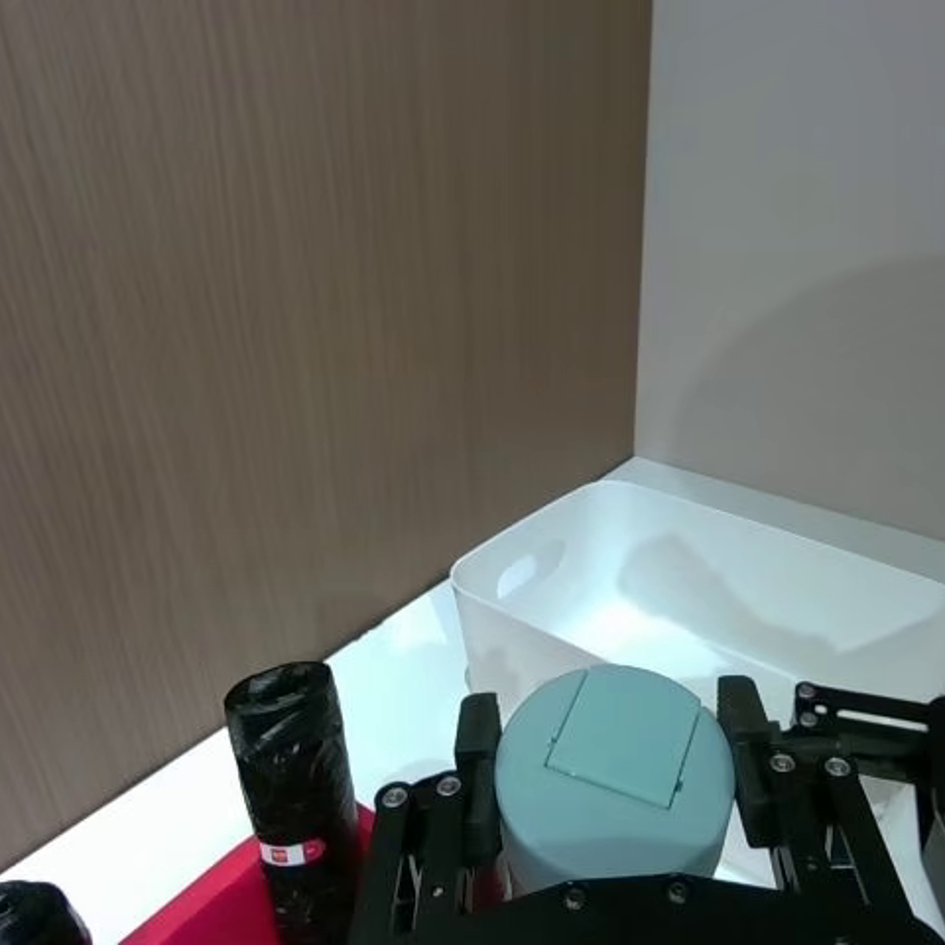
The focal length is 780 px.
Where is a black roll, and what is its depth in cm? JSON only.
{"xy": [284, 717], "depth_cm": 32.8}
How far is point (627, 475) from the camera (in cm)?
90.1
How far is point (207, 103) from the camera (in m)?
0.43
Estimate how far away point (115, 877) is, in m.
0.44
